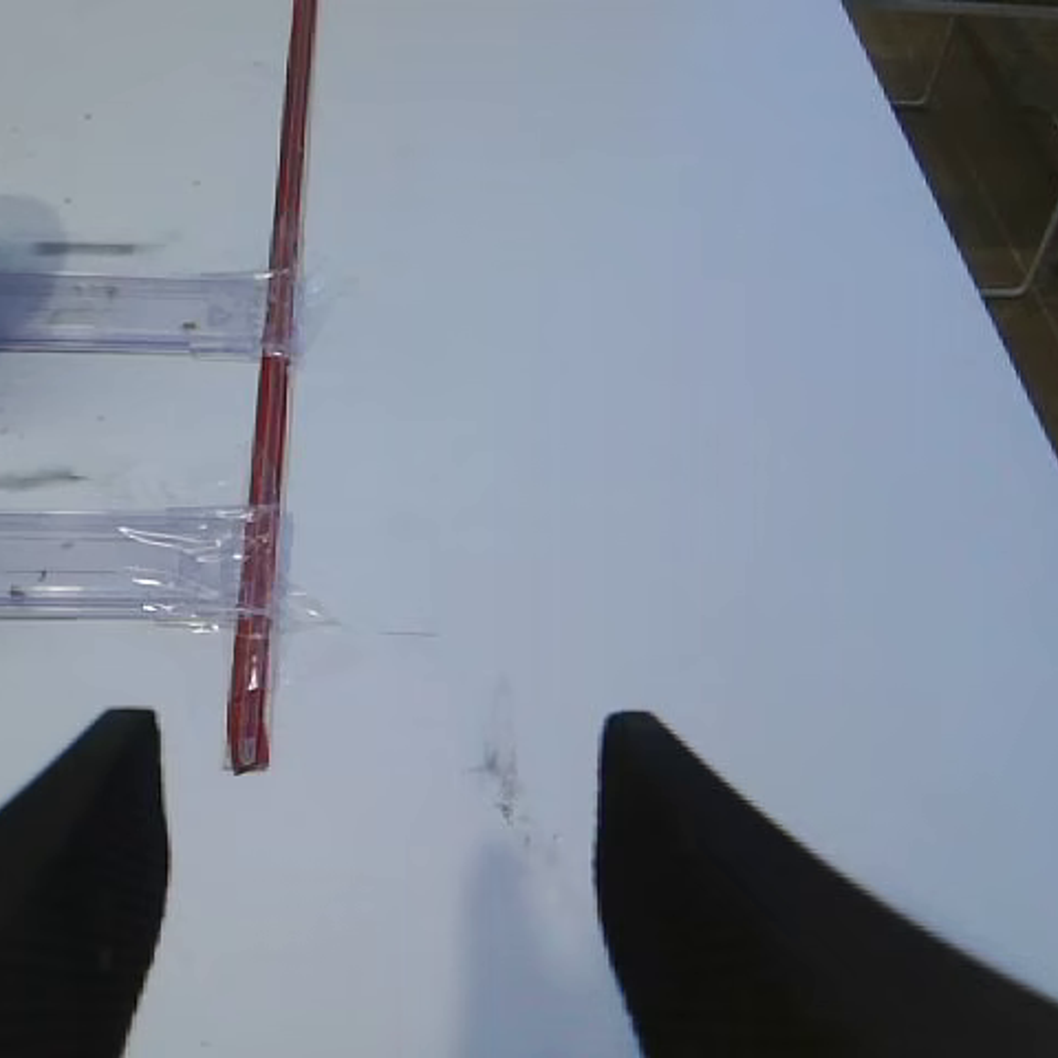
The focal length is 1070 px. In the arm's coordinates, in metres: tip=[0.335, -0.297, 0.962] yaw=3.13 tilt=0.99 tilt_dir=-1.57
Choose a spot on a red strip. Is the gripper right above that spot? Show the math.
Red strip: pixel (272, 397)
Spot straight below the gripper: (385, 1028)
Error right in the image ≈ -0.037 m
Error up in the image ≈ 0.187 m
Image right, in the arm's axes = (cos(yaw), sin(yaw)) = (cos(3.13), sin(3.13)) = (-1.000, 0.012)
Image up, in the arm's axes = (-sin(yaw), cos(yaw)) = (-0.012, -1.000)
Move = error right · image right + error up · image up = -0.037 · (-1.000, 0.012) + 0.187 · (-0.012, -1.000) = (0.035, -0.187) m
Goal = tip + move = (0.335, -0.297) + (0.035, -0.187) = (0.370, -0.484) m
Length of the move = √(0.035² + (-0.187)²) = 0.190 m
Lined up (within 0.02 m)? 0.190 ≥ 0.02, so no
